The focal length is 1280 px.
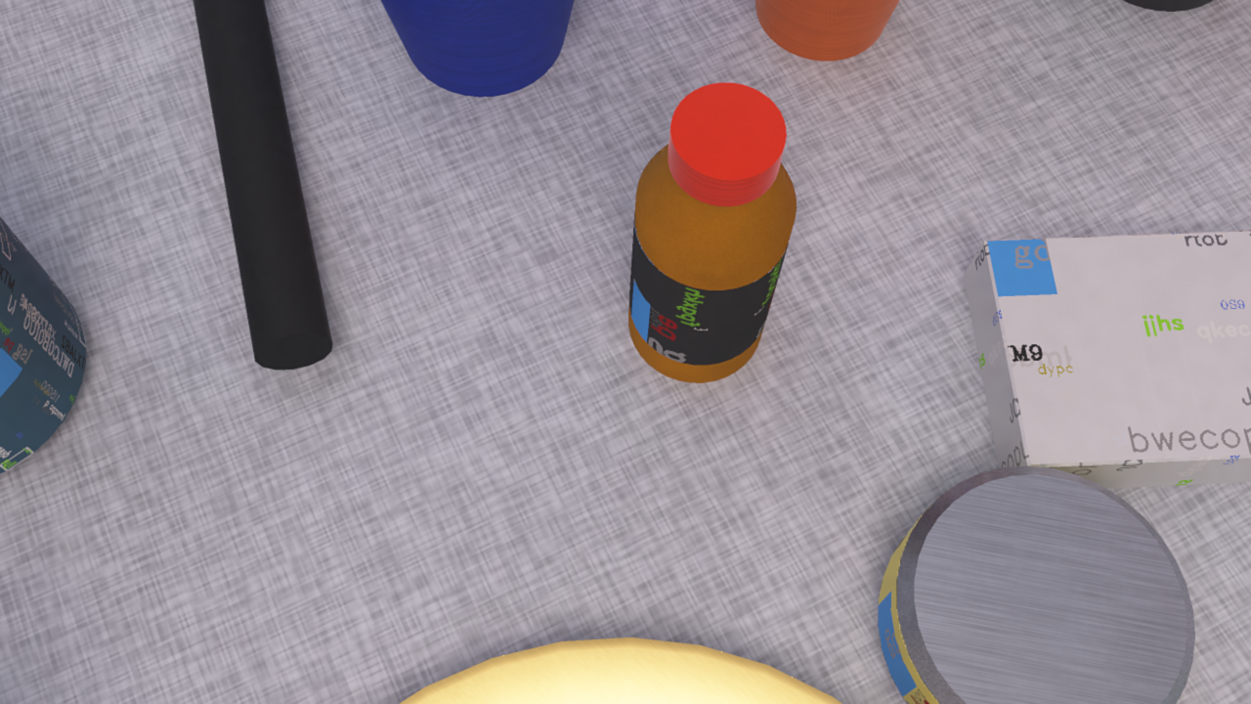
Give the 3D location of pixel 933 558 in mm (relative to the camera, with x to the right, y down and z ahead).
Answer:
(88, 59, 367)

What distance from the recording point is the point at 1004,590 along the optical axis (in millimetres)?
364

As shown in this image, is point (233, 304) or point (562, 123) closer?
point (233, 304)

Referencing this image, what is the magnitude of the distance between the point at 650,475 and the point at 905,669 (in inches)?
3.90

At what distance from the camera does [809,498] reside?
0.410m

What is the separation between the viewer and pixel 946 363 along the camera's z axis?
1.413 feet

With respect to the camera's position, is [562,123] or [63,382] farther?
[562,123]

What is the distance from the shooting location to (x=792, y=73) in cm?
47.7

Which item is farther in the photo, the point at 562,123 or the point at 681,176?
the point at 562,123

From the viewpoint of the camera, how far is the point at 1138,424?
39.4cm

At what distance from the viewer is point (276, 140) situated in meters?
0.433

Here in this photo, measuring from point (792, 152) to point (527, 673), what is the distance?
0.688 feet

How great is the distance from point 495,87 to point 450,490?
0.150 meters

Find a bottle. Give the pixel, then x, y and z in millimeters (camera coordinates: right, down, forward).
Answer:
[711, 235], at (23, -31, 345)

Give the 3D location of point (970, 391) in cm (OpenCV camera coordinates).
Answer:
(11.5, 1.3, 42.7)

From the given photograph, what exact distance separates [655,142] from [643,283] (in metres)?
0.098

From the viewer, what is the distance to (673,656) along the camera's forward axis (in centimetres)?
37.0

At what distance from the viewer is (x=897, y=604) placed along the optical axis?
14.37 inches
